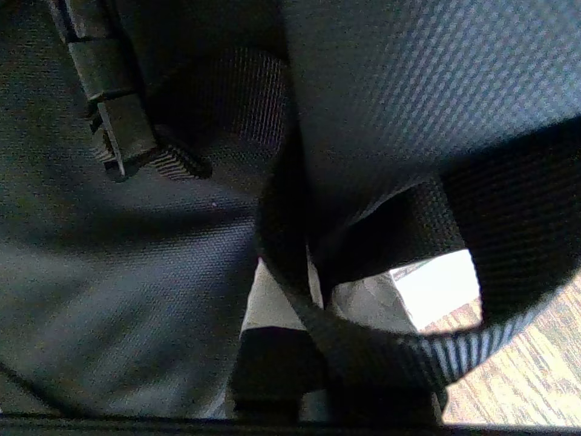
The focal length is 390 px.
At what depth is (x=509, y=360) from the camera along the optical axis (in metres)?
0.26

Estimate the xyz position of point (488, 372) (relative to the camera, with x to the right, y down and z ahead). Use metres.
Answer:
(0.132, 0.103, 0.262)

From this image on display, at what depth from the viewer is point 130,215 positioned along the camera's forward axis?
190 mm

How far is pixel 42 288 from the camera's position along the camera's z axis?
0.21 m

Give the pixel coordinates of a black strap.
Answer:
[518,242]

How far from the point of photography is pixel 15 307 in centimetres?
21.0

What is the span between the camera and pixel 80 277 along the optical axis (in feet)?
0.67

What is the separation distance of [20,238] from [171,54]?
0.13 meters

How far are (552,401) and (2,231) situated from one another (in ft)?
1.14

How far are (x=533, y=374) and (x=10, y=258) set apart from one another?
325 mm

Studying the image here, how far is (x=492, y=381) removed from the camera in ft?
0.86

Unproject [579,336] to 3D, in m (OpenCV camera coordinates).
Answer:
(0.185, 0.076, 0.253)

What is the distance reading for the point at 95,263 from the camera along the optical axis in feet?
0.66

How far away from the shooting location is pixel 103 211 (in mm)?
189
